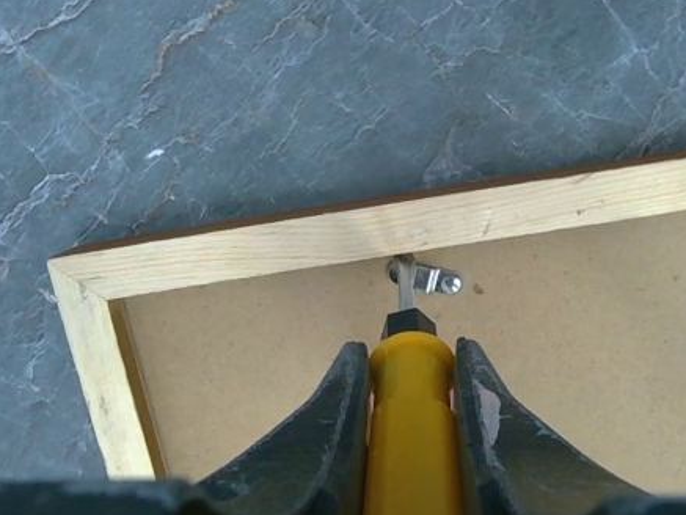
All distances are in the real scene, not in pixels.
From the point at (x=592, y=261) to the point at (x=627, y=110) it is 4.7cm.
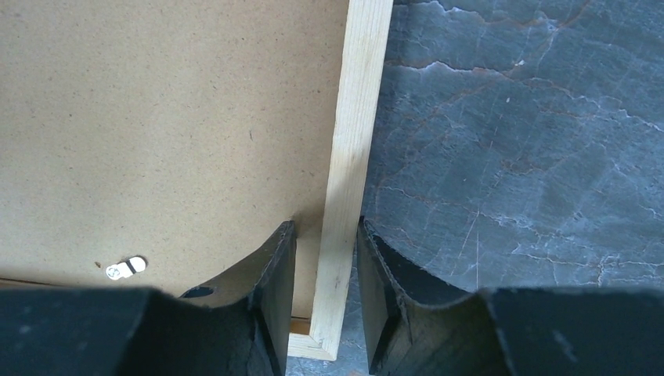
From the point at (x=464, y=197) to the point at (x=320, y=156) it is 6.9cm.
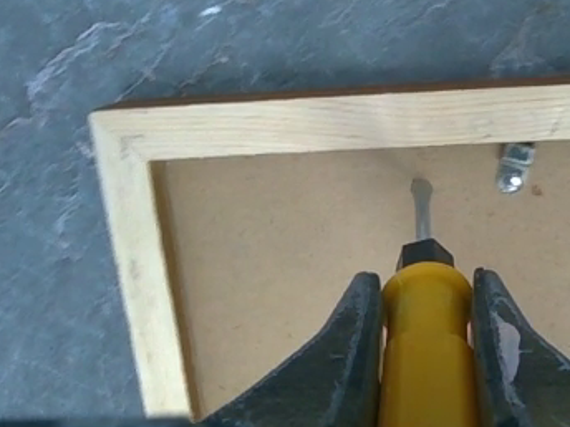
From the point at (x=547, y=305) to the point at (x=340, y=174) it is 7.3cm.
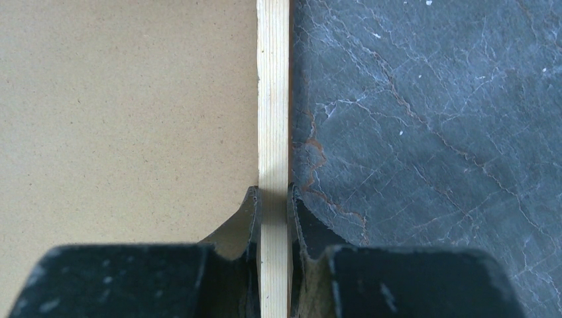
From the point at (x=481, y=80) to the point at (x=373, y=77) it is 5.2cm.
